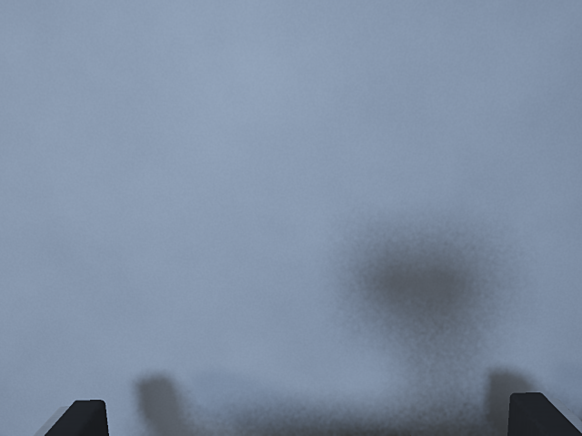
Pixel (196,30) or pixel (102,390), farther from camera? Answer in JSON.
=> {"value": "pixel (102,390)"}
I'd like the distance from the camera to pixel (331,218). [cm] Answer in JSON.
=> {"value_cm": 13}
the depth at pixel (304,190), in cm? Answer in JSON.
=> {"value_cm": 13}
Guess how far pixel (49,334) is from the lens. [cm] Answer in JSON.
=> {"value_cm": 14}
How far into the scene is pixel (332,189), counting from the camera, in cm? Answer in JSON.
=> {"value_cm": 13}
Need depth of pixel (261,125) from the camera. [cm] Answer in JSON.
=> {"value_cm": 13}
